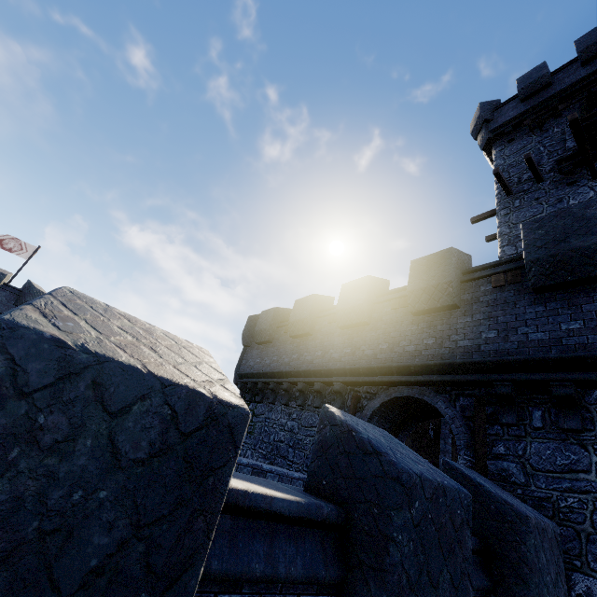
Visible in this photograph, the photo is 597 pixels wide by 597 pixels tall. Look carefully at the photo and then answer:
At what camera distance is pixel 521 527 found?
4.07 m

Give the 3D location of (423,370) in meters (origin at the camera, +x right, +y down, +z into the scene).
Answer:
(3.36, 1.93, 7.98)

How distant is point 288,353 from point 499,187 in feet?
45.0

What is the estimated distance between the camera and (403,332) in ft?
29.7

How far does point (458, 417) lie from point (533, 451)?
58.3 inches

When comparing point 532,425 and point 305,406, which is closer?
point 532,425

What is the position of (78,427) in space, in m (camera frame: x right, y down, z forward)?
(-0.99, 0.58, 1.34)

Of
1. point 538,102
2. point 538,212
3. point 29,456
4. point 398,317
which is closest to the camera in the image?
point 29,456

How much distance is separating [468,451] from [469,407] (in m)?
0.98

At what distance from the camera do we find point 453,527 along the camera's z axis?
295 centimetres

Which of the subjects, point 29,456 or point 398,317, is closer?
point 29,456

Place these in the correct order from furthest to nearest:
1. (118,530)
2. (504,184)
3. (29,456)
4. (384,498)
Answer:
1. (504,184)
2. (384,498)
3. (118,530)
4. (29,456)

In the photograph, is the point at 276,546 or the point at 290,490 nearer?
the point at 276,546

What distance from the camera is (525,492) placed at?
5.64 m

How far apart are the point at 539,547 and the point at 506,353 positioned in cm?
360

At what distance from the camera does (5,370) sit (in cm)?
123

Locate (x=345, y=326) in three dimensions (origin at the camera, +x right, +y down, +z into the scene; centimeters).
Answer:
(171, 100, 1087)

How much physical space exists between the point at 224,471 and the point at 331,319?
10.4 meters

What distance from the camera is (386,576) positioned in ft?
7.68

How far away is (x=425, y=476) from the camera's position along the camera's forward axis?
2891 mm

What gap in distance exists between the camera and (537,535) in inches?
163

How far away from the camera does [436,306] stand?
27.2 ft

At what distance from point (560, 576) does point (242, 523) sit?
5.22 meters
